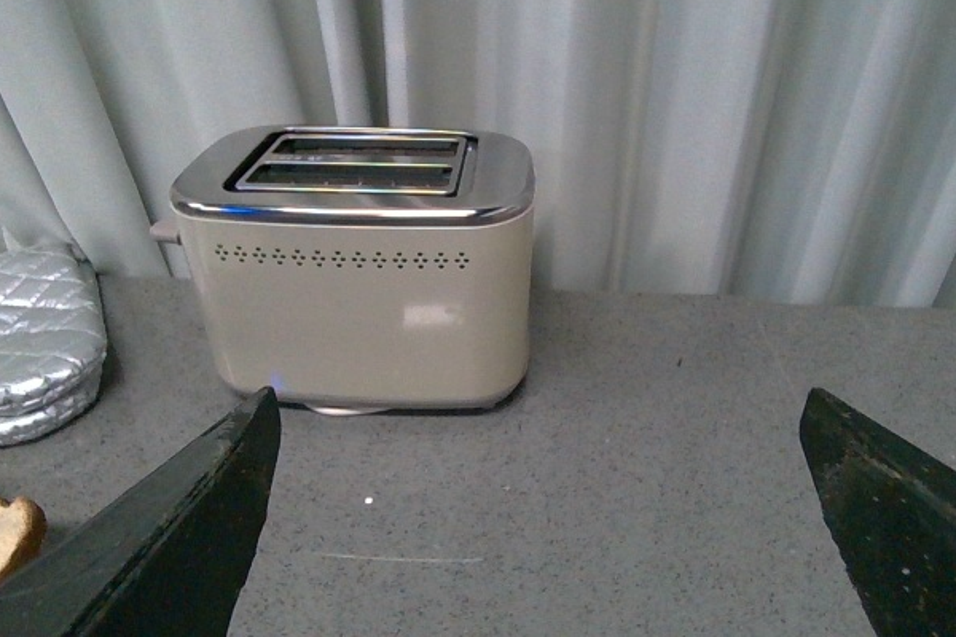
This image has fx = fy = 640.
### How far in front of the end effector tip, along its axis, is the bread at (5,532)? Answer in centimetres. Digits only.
15.6

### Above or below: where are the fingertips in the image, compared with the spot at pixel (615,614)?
above

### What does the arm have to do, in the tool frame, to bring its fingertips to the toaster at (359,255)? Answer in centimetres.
8.4 to the left, 13.2 down and 28.1 forward

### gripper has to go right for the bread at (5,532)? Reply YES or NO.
NO

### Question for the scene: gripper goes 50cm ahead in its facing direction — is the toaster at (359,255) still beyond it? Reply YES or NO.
NO

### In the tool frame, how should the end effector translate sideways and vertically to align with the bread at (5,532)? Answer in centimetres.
27.6 to the left and 24.3 down

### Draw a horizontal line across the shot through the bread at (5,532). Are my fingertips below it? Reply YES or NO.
NO

